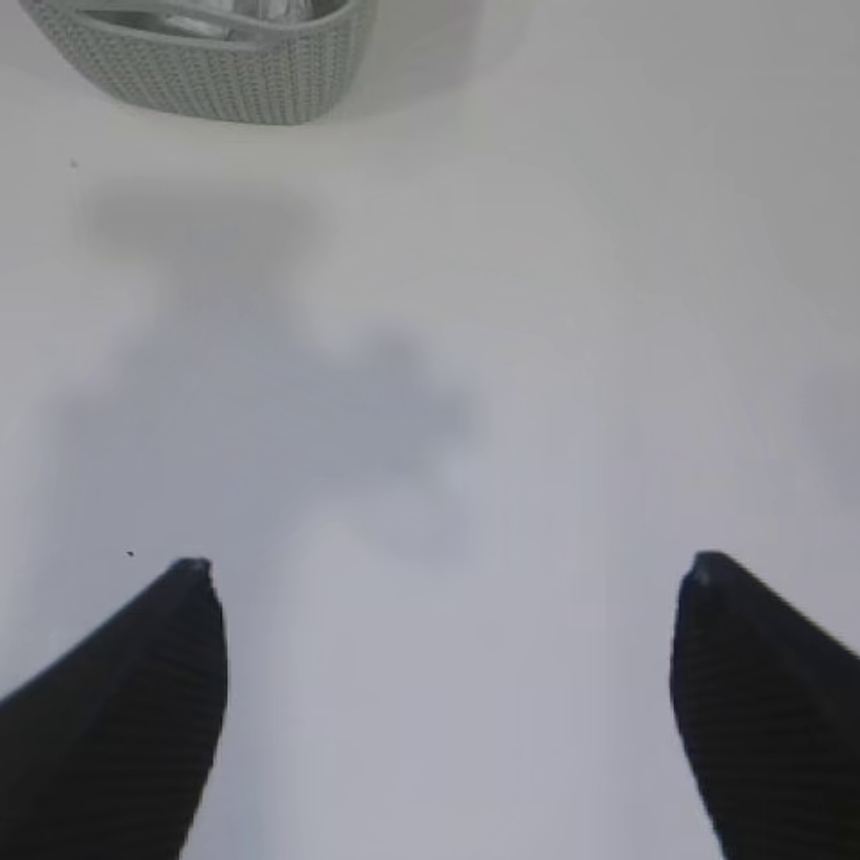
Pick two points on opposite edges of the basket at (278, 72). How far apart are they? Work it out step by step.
Real span ≈ 12.7 cm
Edge pixels: (68, 62), (359, 62)
Apparent span = 359 − 68 = 291 px
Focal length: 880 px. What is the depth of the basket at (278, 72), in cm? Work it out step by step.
Depth = focal length × real span / apparent span = 880 × 12.7 / 291 = 38.4 cm
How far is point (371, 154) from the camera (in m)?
0.427
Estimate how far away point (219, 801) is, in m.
0.348
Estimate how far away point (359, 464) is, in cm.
38.8
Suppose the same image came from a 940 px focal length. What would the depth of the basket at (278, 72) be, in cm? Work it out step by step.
Depth = focal length × real span / apparent span = 940 × 12.7 / 291 = 41.0 cm
